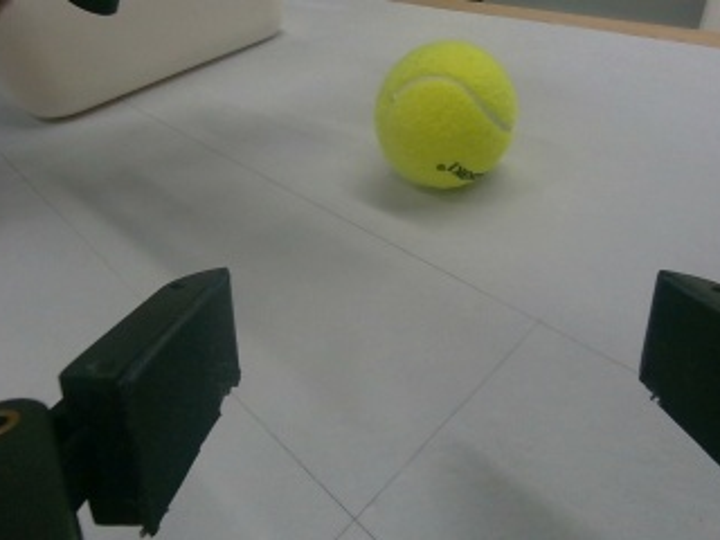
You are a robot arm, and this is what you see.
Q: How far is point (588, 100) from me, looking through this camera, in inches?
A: 11.7 inches.
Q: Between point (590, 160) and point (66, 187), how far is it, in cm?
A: 29.5 centimetres.
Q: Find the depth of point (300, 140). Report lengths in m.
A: 0.304 metres.
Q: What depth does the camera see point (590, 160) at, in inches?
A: 9.7 inches.
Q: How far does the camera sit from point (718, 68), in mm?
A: 306 millimetres.
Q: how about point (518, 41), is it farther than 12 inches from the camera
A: Yes.
